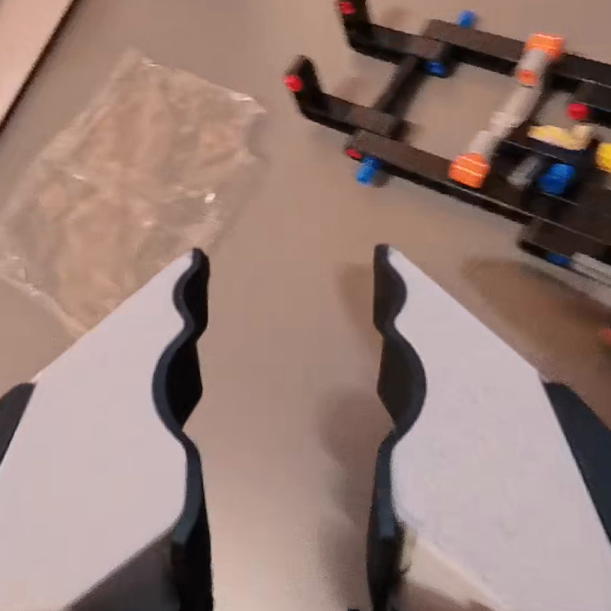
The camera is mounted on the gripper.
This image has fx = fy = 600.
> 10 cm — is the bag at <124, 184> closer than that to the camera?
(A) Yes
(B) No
B
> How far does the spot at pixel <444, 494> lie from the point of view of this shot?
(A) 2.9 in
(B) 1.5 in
A
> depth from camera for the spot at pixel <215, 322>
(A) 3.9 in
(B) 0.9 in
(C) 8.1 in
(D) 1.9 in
C
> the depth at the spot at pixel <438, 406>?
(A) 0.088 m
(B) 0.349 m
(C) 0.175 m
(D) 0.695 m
A
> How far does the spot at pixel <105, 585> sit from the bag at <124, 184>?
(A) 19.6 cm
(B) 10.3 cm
A
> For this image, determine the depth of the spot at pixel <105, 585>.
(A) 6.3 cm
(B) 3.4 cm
A
